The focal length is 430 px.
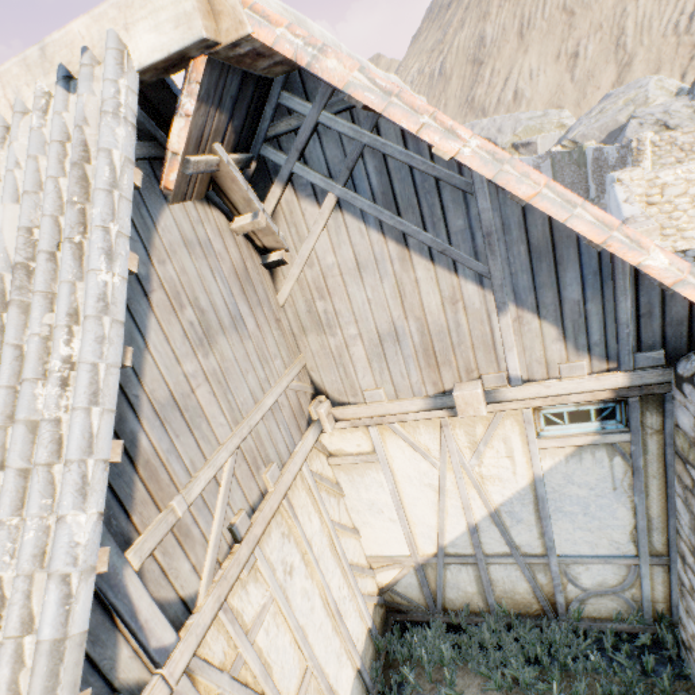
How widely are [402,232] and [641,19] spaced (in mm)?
67115

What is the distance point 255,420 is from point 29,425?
4.64 ft

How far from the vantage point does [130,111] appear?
218 cm

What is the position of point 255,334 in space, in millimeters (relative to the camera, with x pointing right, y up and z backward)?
(-694, 98, -3344)

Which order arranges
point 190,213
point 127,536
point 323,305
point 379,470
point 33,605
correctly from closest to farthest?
point 33,605 → point 127,536 → point 190,213 → point 323,305 → point 379,470

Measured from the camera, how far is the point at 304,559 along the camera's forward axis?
148 inches

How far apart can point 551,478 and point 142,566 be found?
334 cm

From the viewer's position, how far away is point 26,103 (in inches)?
99.6

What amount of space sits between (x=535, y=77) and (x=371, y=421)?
222ft

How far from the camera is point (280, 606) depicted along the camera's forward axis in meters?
3.30

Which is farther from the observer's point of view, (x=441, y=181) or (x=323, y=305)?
(x=323, y=305)

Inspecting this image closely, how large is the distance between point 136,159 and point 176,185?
235mm

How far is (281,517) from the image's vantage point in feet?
11.7

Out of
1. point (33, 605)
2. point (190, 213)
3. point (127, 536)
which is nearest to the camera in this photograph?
point (33, 605)

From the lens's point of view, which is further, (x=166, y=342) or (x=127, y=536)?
(x=166, y=342)

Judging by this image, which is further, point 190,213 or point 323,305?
point 323,305

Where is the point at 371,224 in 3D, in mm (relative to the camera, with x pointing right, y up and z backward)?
(191, 919, -3272)

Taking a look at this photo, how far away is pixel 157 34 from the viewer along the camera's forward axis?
2.17m

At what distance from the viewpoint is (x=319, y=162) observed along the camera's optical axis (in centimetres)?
320

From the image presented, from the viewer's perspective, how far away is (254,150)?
10.7ft

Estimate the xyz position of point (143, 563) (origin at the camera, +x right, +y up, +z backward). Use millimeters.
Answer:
(-974, -1042, -2090)

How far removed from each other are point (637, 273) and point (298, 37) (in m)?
2.50

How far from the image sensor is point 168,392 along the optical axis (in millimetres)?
2455
